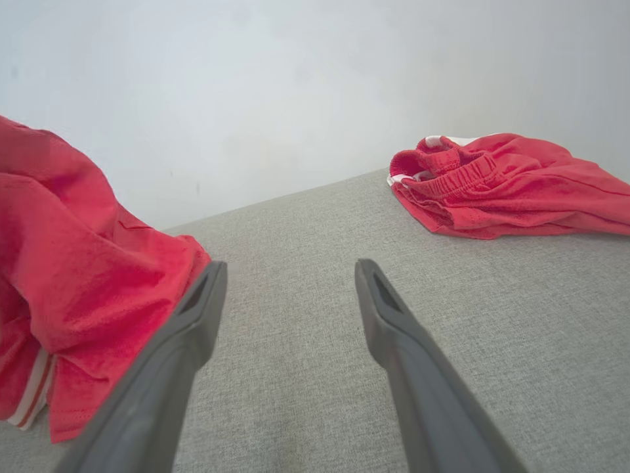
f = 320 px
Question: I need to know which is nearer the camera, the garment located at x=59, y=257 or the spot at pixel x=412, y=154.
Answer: garment located at x=59, y=257

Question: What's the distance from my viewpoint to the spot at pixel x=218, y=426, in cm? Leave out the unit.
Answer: 16.6

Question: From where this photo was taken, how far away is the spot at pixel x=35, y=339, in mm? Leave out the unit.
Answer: 185

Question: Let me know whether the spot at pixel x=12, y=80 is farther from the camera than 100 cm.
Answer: no

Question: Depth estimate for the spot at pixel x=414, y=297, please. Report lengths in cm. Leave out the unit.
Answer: 21.5

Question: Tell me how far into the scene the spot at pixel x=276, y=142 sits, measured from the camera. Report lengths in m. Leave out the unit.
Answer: 0.549

